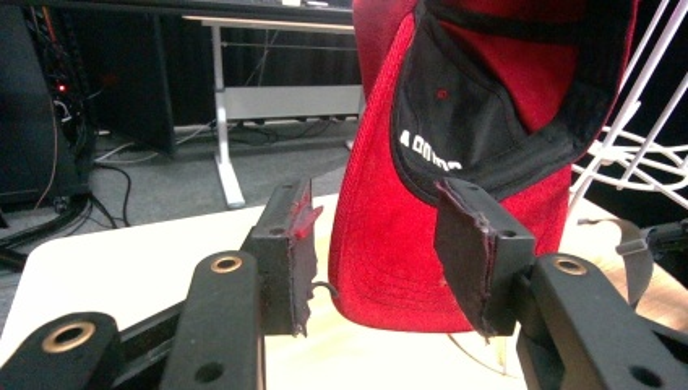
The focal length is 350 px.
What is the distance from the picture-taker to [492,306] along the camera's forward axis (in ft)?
0.259

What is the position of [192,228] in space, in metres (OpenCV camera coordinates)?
(-0.189, 0.041, 0.437)

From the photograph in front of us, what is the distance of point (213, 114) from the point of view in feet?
6.610

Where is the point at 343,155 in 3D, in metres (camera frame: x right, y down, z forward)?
(-0.005, -0.232, 2.038)

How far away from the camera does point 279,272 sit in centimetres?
7.4

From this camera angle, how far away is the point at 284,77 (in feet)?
6.109

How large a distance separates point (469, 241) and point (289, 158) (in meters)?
1.880

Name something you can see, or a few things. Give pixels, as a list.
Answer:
- red cap (390,244)

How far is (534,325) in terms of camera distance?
70 mm

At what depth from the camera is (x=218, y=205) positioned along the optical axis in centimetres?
149.5

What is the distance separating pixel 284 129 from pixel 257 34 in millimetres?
661

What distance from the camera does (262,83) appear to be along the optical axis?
6.022 feet

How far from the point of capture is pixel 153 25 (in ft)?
4.078

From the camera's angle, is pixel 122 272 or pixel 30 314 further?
pixel 122 272

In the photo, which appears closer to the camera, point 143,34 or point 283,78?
point 143,34

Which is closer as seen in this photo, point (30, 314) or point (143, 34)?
point (30, 314)

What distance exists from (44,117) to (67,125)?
0.201 metres

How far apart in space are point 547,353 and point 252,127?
2.258 metres
